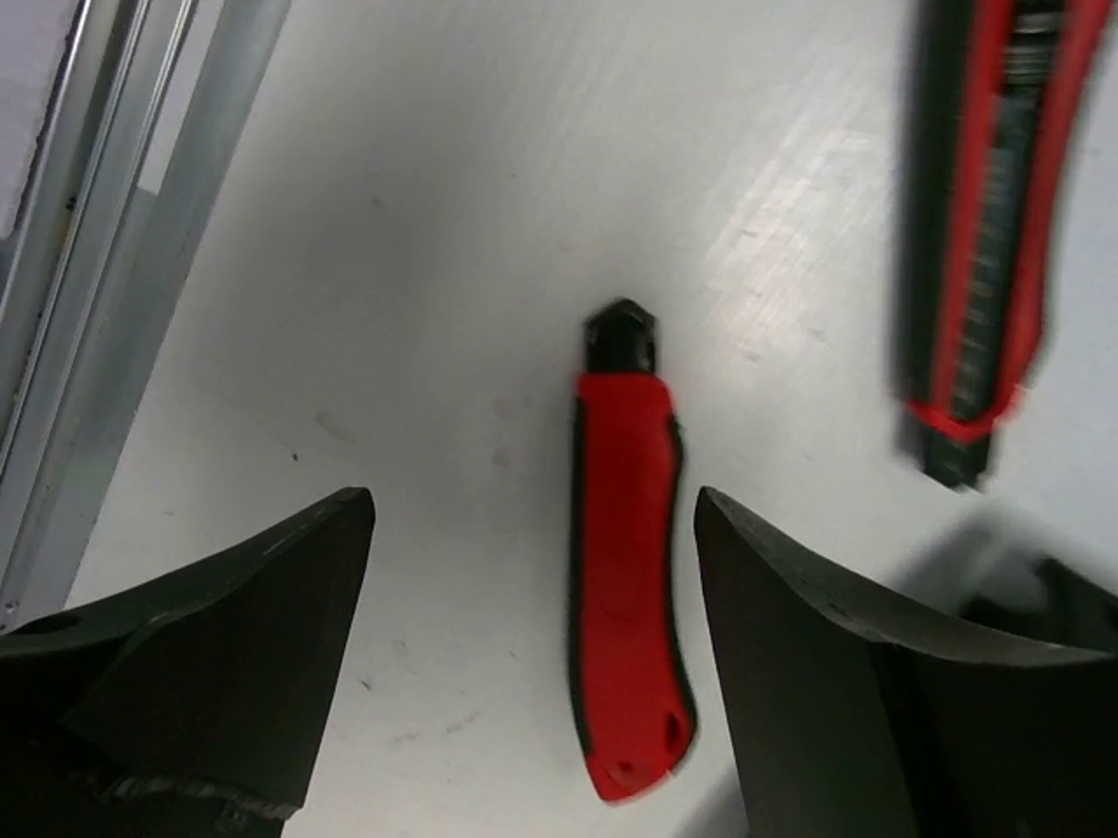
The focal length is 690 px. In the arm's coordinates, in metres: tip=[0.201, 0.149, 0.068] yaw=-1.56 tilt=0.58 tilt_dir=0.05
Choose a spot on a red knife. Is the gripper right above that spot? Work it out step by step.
Red knife: at (624, 585)
Spot straight below the gripper: (544, 423)
Offset right in the image ≈ 0.025 m
Offset up in the image ≈ -0.043 m
Image right, in the arm's axes = (cos(yaw), sin(yaw)) = (cos(-1.56), sin(-1.56)) = (0.011, -1.000)
Image up, in the arm's axes = (-sin(yaw), cos(yaw)) = (1.000, 0.011)
Move = offset right × image right + offset up × image up = 0.025 × (0.011, -1.000) + (-0.043) × (1.000, 0.011) = (-0.043, -0.025) m
Goal = tip + move = (0.201, 0.149) + (-0.043, -0.025) = (0.158, 0.124) m
Distance to move = √((-0.043)² + (-0.025)²) = 0.050 m
Lined up (within 0.02 m)? 0.050 ≥ 0.02, so no
